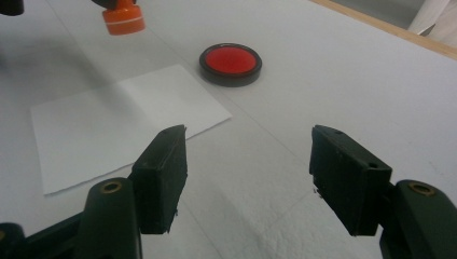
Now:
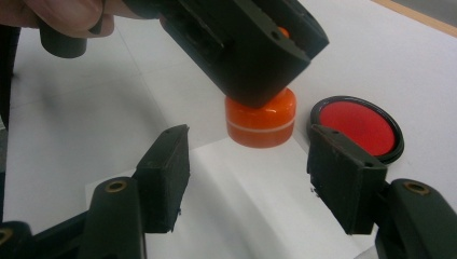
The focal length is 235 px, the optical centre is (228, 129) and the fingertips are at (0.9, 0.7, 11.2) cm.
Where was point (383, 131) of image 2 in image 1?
[248, 59]
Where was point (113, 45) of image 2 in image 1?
[49, 21]
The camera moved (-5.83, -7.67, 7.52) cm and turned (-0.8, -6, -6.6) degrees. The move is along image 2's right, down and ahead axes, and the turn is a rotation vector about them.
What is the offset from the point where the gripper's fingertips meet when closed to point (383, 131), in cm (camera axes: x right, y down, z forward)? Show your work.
Same point in image 1: (248, 59)
Lens distortion: small
Corrected for the turn = (248, 59) rotated by (0.8, 6, 6.6) degrees = (282, 58)
Shift in x = 282 − 383 = -101 px
Pixels from centre = 282 − 228 = 54 px
Depth = (focal length × move right − pixels from centre × move ahead) ÷ shift = (235 × (-5.83) − 54 × 7.52) ÷ (-101) = (-1370.05 − 406.08) ÷ (-101) = -1776.13 ÷ (-101) = 17.6 cm
Right of the camera = (x − centre x) × depth ÷ focal length = (383 − 228) × 17.6 ÷ 235 = 11.6 cm
Down from the camera = (y − centre y) × depth ÷ focal length = (131 − 129) × 17.6 ÷ 235 = 0.1 cm
Offset = (right, down, depth) − fingertips = (11.6, 0.1, 17.6) − (0.9, 0.7, 11.2) = (10.7, -0.6, 6.4) cm
Would the fingertips close on that exact spot? no
